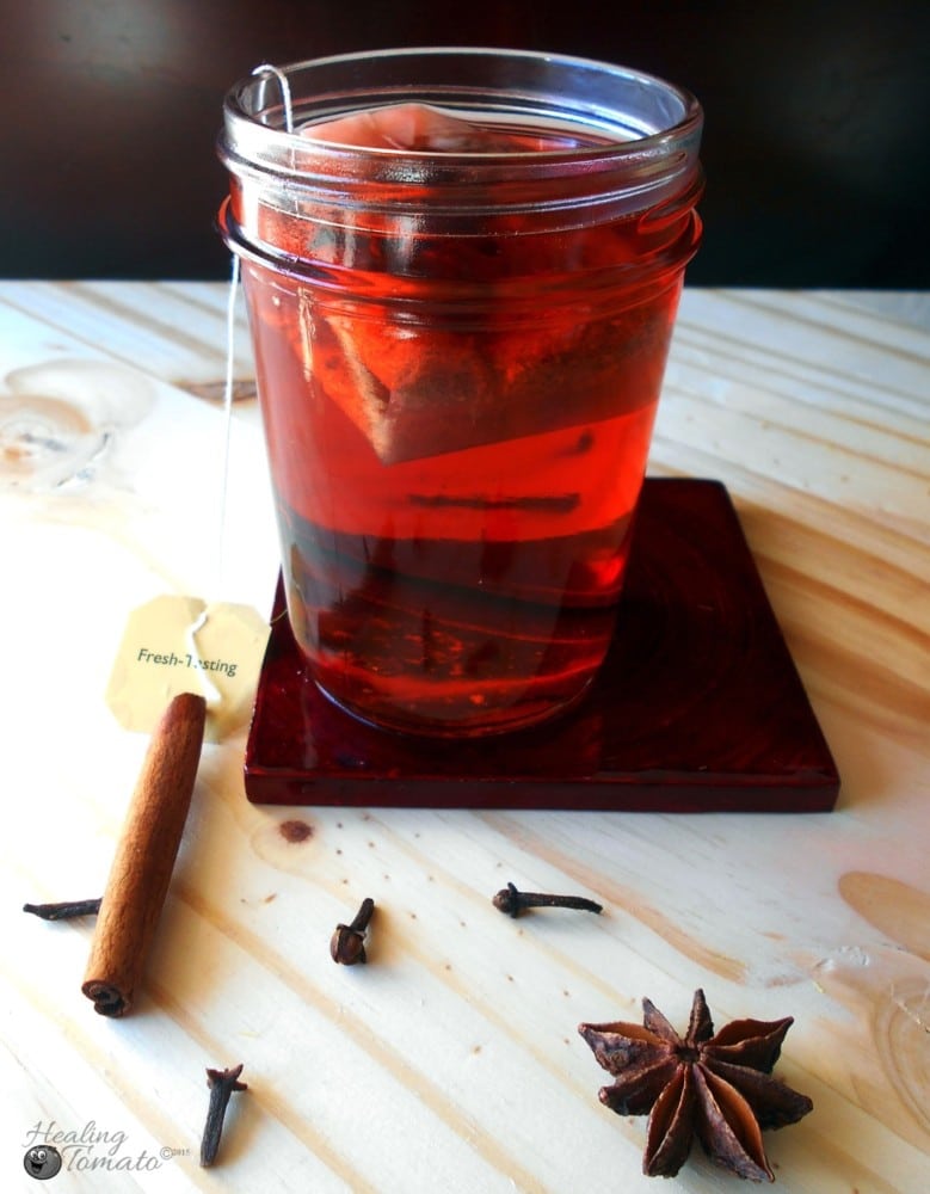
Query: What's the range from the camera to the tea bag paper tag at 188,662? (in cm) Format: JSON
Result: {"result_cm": 28.5}
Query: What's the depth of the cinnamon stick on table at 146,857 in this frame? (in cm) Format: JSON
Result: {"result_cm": 24.2}
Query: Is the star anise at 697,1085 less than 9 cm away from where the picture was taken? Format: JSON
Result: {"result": false}
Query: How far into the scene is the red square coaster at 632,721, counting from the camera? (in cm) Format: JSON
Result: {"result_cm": 26.9}
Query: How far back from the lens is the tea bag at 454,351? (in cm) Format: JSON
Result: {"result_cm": 22.0}
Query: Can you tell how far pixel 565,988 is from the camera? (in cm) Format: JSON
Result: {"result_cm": 23.5}
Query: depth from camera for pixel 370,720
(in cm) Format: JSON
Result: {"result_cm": 26.7}
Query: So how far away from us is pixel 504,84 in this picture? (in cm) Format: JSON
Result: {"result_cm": 27.1}
